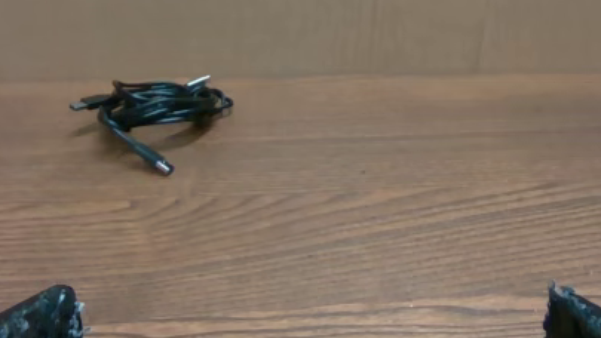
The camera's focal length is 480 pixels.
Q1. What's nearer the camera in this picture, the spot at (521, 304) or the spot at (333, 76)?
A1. The spot at (521, 304).

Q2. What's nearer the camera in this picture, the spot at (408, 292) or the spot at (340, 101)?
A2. The spot at (408, 292).

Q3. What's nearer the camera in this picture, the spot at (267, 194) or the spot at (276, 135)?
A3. The spot at (267, 194).

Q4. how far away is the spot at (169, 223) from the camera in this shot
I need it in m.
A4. About 0.373 meters.

